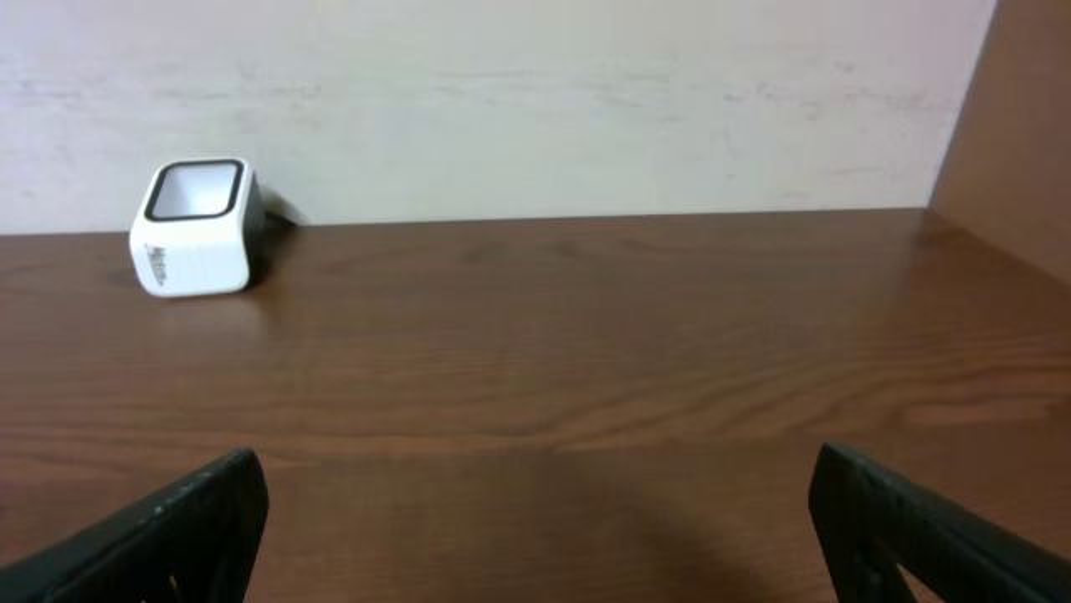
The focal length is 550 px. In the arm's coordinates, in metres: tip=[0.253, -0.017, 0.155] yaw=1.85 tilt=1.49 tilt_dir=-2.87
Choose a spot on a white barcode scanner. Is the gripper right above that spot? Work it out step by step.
White barcode scanner: at (198, 223)
Where the gripper would land: below the image
Offset right in the image ~ -0.270 m
Offset up in the image ~ 0.342 m
Image right, in the arm's axes = (cos(yaw), sin(yaw)) = (cos(1.85), sin(1.85)) = (-0.276, 0.961)
Image up, in the arm's axes = (-sin(yaw), cos(yaw)) = (-0.961, -0.276)
Move = offset right * image right + offset up * image up = -0.270 * (-0.276, 0.961) + 0.342 * (-0.961, -0.276) = (-0.254, -0.354) m
New position = tip + move = (0.253, -0.017) + (-0.254, -0.354) = (-0.001, -0.371) m
Distance to move = sqrt((-0.254)**2 + (-0.354)**2) = 0.436 m
Lined up (within 0.02 m)? 0.436 >= 0.02, so no
